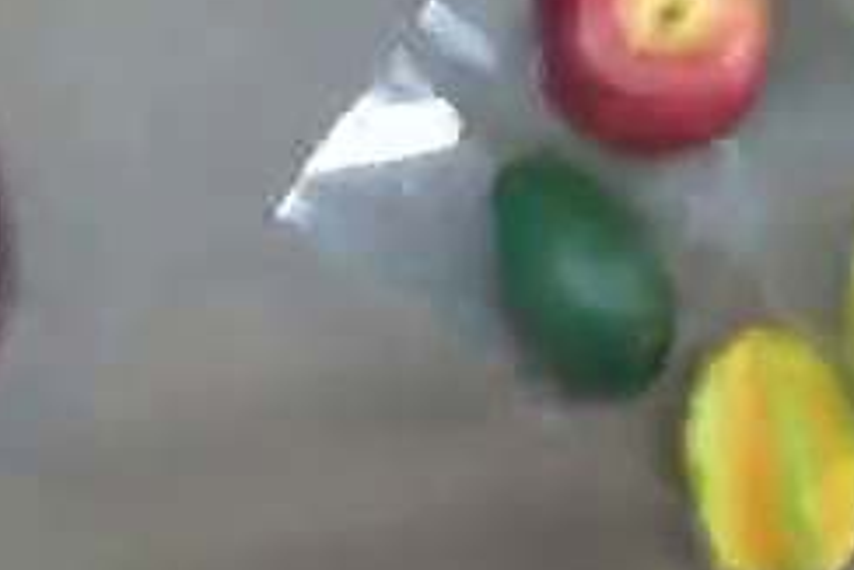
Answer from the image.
Any idea how wide the green fruit is?
1. 0.5 inches
2. 2.3 inches
3. 1.1 inches
2.
